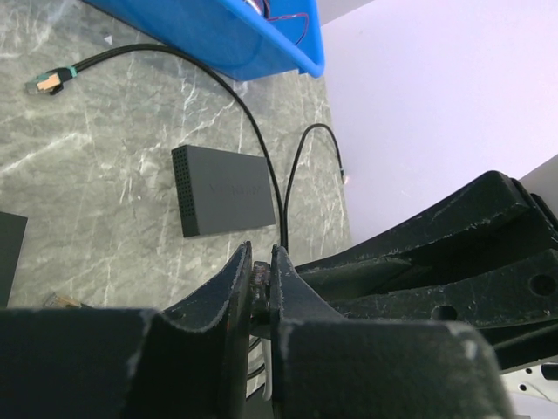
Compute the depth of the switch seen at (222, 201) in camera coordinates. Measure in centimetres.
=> about 40.6 centimetres
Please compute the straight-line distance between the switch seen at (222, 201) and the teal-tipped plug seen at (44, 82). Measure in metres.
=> about 0.205 metres
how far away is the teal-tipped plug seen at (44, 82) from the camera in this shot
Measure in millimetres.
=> about 258 millimetres
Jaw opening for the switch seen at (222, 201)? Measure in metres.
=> about 0.099 metres
